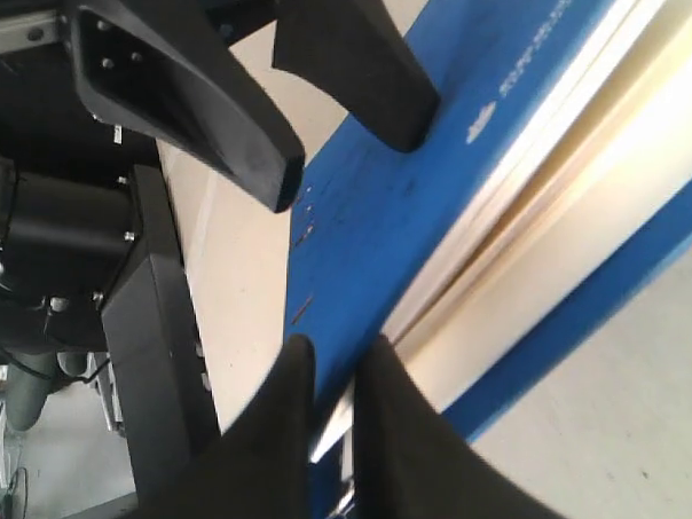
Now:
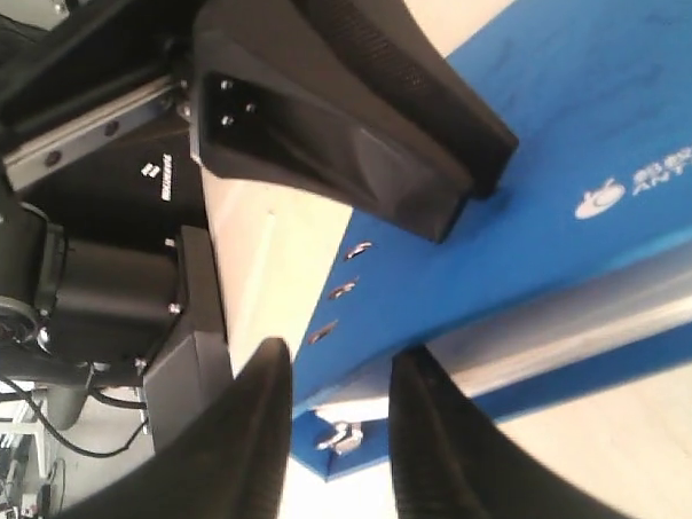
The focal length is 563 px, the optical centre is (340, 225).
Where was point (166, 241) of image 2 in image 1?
[119, 179]
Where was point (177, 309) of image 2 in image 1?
[131, 237]
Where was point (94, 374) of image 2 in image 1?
[51, 315]
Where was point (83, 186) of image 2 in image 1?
[31, 124]
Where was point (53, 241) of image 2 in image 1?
[3, 173]
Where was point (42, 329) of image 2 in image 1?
out of view
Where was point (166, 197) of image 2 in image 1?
[118, 141]
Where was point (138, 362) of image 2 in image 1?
[95, 296]
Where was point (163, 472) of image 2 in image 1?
on the gripper
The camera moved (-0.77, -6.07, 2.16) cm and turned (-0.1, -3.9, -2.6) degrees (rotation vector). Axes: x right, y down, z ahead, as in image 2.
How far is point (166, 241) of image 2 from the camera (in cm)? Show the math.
Match in image 1: (119, 179)
Lens distortion: small
Corrected for the turn = (119, 179) rotated by (0.1, 3.9, 2.6) degrees = (164, 170)
Disparity in y = 170 - 241 = -71 px
Pixels from centre = 170 - 225 = -55 px
Depth = (focal length · move down - pixels from centre · move ahead) / disparity = (563 · (-6.07) - (-55) · 2.16) / (-71) = (-3417.41 - (-118.8)) / (-71) = -3298.61 / (-71) = 46.5 cm
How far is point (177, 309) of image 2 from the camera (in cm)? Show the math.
Match in image 1: (131, 237)
Lens distortion: small
Corrected for the turn = (131, 237) rotated by (0.1, 3.9, 2.6) degrees = (173, 227)
Disparity in y = 227 - 309 = -82 px
Pixels from centre = 227 - 225 = 2 px
Depth = (focal length · move down - pixels from centre · move ahead) / disparity = (563 · (-6.07) - 2 · 2.16) / (-82) = (-3417.41 - 4.32) / (-82) = -3421.73 / (-82) = 41.7 cm
